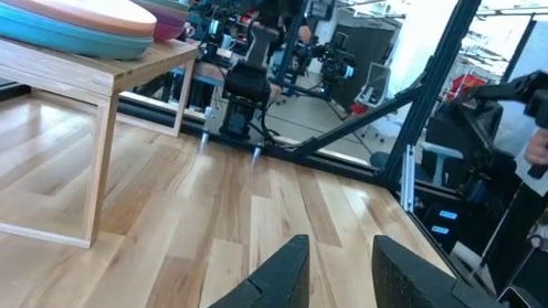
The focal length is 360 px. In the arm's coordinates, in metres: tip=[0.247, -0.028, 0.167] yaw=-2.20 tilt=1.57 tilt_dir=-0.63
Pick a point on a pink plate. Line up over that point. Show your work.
Pink plate: at (91, 8)
Going straight down, the gripper lands: below the picture
Offset right in the picture ≈ -0.211 m
Offset up in the picture ≈ 0.224 m
Picture right, in the arm's axes = (cos(yaw), sin(yaw)) = (cos(-2.20), sin(-2.20)) = (-0.589, -0.808)
Picture up, in the arm's axes = (-sin(yaw), cos(yaw)) = (0.808, -0.589)
Move = offset right * picture right + offset up * picture up = -0.211 * (-0.589, -0.808) + 0.224 * (0.808, -0.589) = (0.305, 0.039) m
Goal = tip + move = (0.247, -0.028) + (0.305, 0.039) = (0.552, 0.011) m
Length of the move = sqrt(0.305^2 + 0.039^2) = 0.307 m
Lined up before the move (within 0.02 m)? 0.307 >= 0.02, so no
